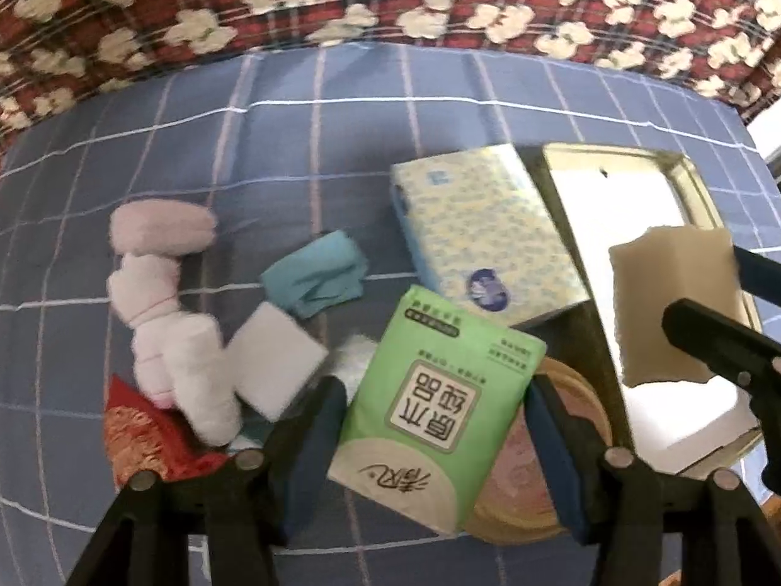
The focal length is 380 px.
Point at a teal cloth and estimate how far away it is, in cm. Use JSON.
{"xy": [315, 280], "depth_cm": 25.0}
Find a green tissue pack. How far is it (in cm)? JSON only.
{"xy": [436, 415], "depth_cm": 10.5}
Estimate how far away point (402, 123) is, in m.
0.330
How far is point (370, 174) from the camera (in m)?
0.303
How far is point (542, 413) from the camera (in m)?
0.098
